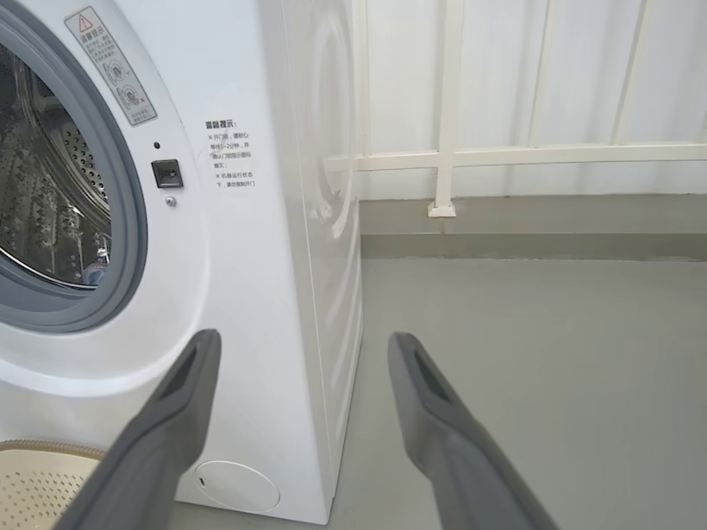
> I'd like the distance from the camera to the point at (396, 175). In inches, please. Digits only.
44.2
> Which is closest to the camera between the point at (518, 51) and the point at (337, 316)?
point at (337, 316)
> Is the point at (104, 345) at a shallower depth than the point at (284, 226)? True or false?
False.
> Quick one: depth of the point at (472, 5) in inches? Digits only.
35.7
